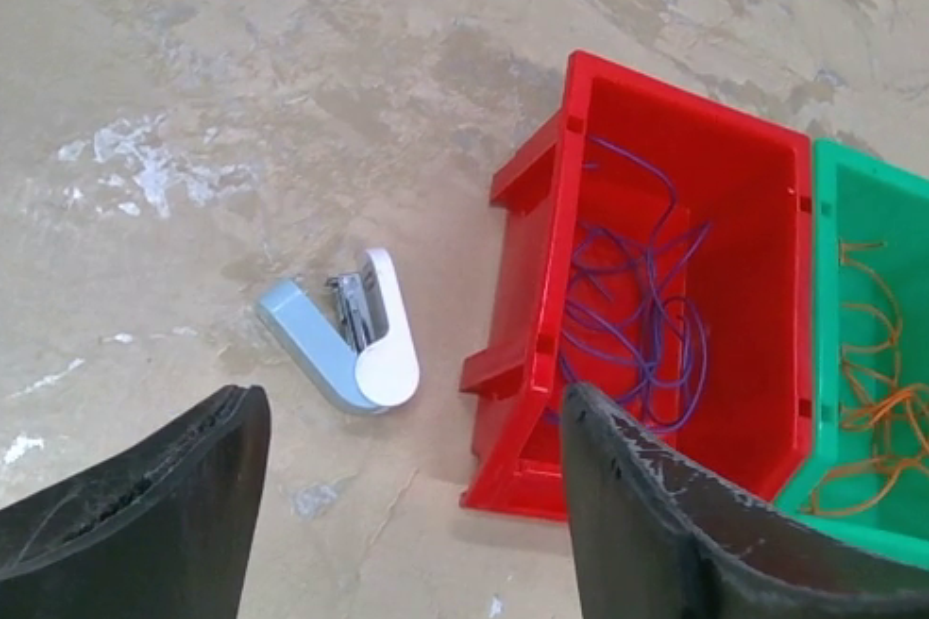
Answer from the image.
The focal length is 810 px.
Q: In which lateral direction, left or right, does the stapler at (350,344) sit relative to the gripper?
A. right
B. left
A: B
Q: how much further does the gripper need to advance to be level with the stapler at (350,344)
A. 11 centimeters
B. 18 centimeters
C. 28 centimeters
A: A
